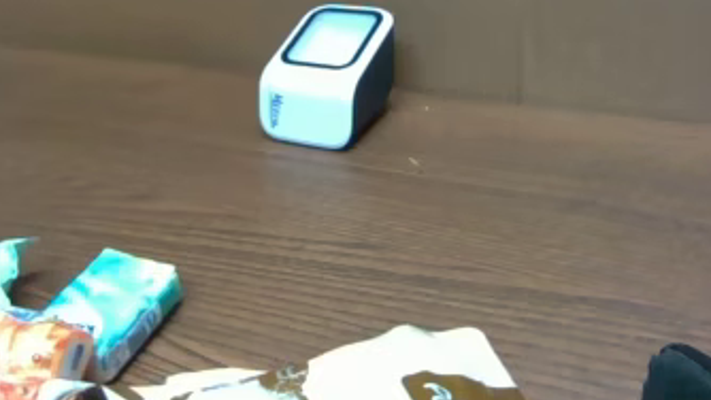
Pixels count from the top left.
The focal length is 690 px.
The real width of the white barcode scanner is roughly 11.6 centimeters.
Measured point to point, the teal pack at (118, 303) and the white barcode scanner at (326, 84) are 25.5 centimeters apart.
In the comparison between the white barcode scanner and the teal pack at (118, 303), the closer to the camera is the teal pack.
